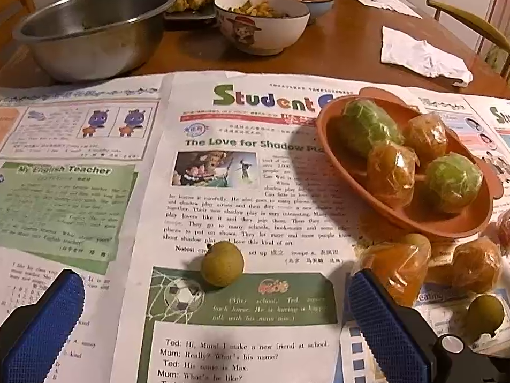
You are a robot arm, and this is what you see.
Depth to the orange bowl located at (471, 216), please. Answer in inches. 7 inches
Of the small round yellow-green fruit located at (221, 267) and the steel bowl located at (100, 34), which is a longer way from the camera? The steel bowl
